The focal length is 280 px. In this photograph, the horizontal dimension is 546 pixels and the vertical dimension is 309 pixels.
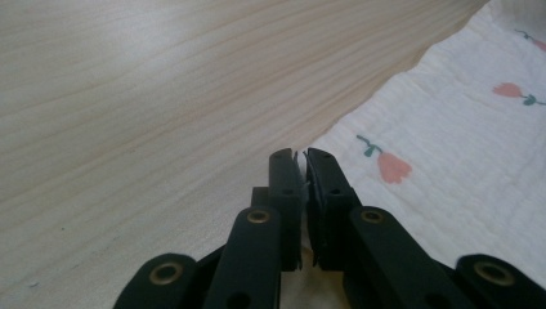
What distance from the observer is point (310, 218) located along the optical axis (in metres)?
0.086

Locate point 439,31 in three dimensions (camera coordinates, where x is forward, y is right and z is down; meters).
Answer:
(0.203, 0.122, -0.090)

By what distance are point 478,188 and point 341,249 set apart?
0.100 meters

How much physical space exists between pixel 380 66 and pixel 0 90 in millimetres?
191

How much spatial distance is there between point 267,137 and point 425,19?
0.552 feet

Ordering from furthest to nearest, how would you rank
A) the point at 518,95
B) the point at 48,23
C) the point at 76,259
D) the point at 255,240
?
the point at 518,95 > the point at 48,23 > the point at 76,259 > the point at 255,240

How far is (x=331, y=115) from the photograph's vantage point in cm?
14.4

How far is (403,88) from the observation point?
16.4 centimetres

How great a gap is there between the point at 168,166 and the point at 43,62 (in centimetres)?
8.2

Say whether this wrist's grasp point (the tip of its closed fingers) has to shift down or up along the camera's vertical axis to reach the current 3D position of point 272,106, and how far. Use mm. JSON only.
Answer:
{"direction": "up", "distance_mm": 32}

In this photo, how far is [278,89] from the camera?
14.6cm

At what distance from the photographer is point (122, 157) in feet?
0.369

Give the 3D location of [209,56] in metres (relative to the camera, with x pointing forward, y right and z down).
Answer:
(0.150, -0.034, -0.053)

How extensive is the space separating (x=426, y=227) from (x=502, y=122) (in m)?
0.095

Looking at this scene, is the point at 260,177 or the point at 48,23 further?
the point at 48,23

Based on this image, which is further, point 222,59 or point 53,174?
point 222,59

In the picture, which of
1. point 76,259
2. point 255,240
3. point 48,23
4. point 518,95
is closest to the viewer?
point 255,240

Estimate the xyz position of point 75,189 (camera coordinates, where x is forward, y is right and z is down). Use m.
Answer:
(0.103, -0.074, 0.013)

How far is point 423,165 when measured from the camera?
0.450 ft

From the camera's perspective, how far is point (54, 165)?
10.7 cm

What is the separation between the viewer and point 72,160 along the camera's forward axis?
0.109 meters

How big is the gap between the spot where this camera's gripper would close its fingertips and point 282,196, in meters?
0.040

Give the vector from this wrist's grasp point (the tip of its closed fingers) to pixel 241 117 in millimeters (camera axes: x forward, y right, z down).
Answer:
(19, -25, -25)

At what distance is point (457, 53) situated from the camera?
192 millimetres

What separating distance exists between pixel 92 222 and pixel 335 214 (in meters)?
0.085

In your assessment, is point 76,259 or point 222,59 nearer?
point 76,259

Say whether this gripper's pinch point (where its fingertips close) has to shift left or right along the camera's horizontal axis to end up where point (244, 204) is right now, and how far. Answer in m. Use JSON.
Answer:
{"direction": "left", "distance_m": 0.021}
